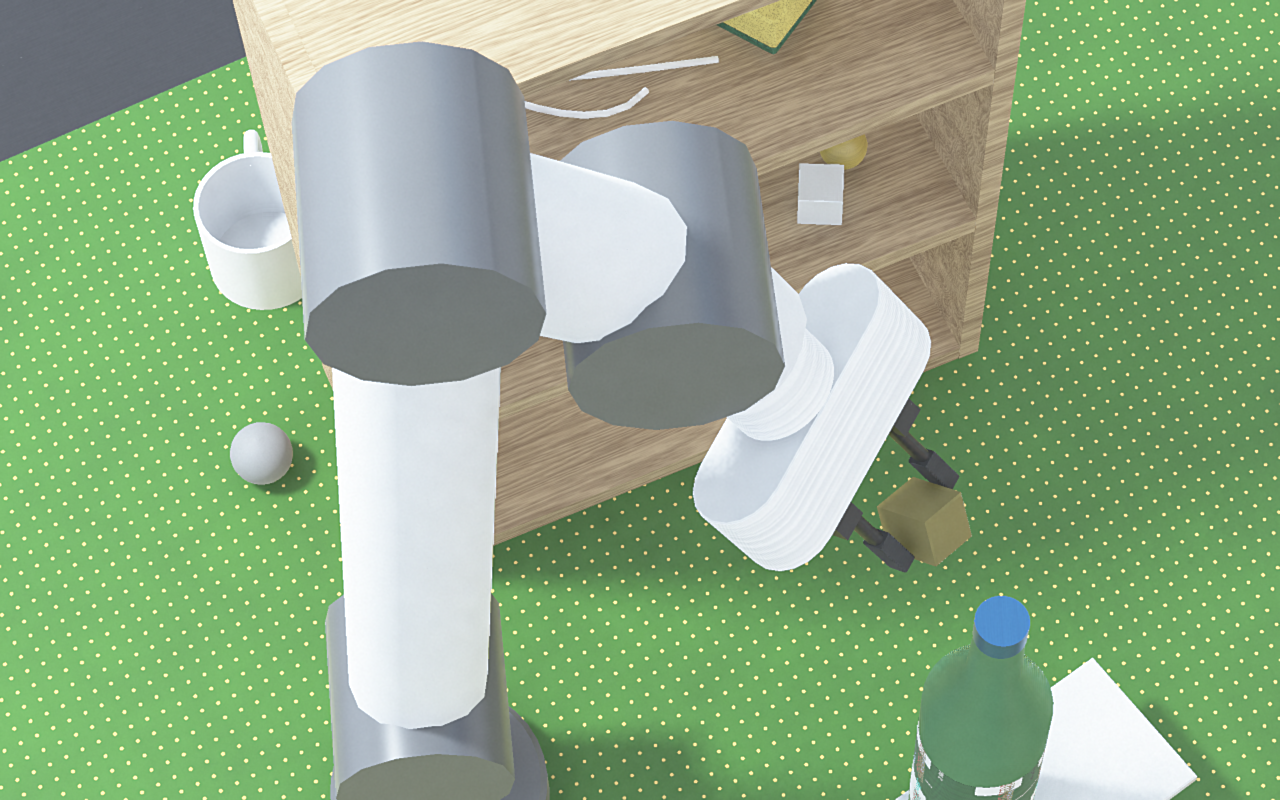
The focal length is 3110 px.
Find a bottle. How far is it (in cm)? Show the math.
Pixel: (984, 714)
Edge pixels: (922, 693), (1053, 710)
Size in pixels = sqrt((1053 - 922)^2 + (710 - 693)^2) = 132 px
Physical size: about 7.5 cm
Distance from the camera = focal length * physical size / size in pixels = 3110 * 7.5 / 132 = 176.7 cm
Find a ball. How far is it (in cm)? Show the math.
Pixel: (261, 453)
Edge pixels: (239, 431), (283, 475)
Size in pixels = sqrt((283 - 239)^2 + (475 - 431)^2) = 62 px
Physical size: about 4.2 cm
Distance from the camera = focal length * physical size / size in pixels = 3110 * 4.2 / 62 = 210.7 cm
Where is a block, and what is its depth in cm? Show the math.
Pixel: (926, 520)
Edge pixels: (901, 487), (954, 550)
Size in pixels = sqrt((954 - 901)^2 + (550 - 487)^2) = 82 px
Physical size: about 4.7 cm
Distance from the camera = focal length * physical size / size in pixels = 3110 * 4.7 / 82 = 178.3 cm
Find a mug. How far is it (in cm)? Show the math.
Pixel: (248, 230)
Edge pixels: (226, 160), (263, 309)
Size in pixels = sqrt((263 - 226)^2 + (309 - 160)^2) = 154 px
Physical size: about 10.8 cm
Distance from the camera = focal length * physical size / size in pixels = 3110 * 10.8 / 154 = 218.1 cm
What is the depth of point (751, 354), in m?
1.516
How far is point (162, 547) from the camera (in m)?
2.128
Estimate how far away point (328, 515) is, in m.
2.136
